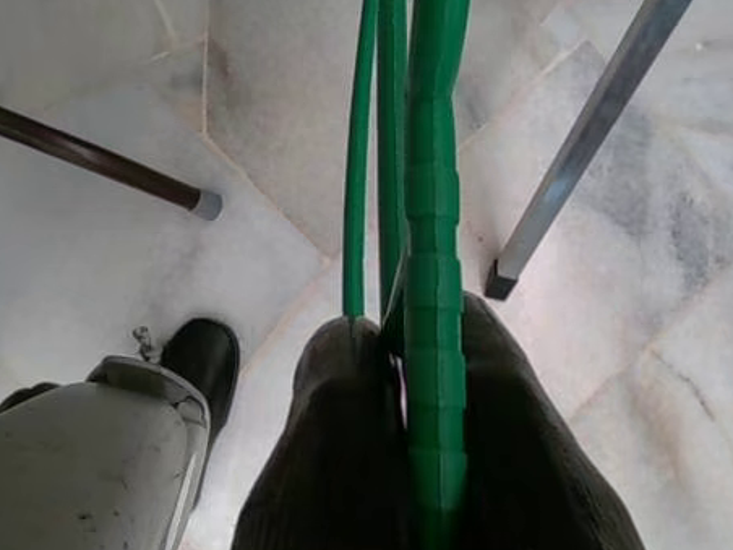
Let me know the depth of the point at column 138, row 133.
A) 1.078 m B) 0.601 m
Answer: B)
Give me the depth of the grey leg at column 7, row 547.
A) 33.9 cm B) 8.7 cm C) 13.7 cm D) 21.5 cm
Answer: C)
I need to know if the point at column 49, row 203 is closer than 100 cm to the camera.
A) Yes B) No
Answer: A)
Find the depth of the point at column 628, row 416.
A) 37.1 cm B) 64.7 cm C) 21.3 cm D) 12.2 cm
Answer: B)
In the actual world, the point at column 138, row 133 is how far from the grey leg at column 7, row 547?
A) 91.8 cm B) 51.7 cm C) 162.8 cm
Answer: B)
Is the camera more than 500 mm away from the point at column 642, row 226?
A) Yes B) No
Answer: A)
